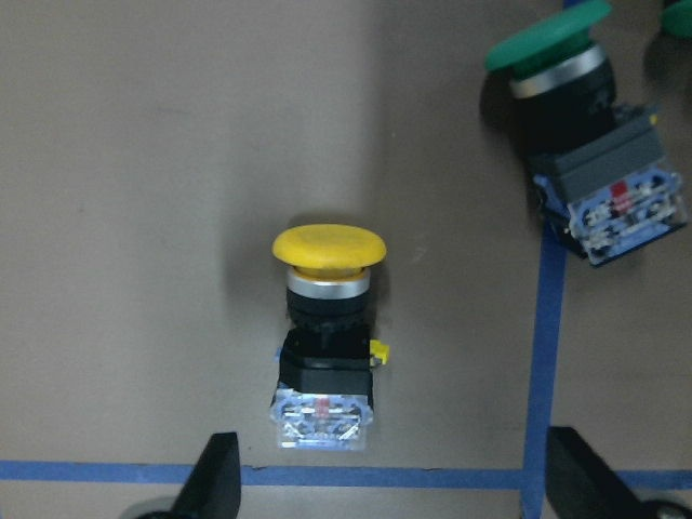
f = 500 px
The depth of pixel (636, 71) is 17.5 cm.
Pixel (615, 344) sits 20.0 cm from the camera.
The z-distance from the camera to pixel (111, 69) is 17.9 cm.
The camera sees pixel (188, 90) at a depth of 18.0 cm.
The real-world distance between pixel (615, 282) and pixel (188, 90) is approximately 17.6 cm.
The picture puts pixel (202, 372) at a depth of 20.7 cm.
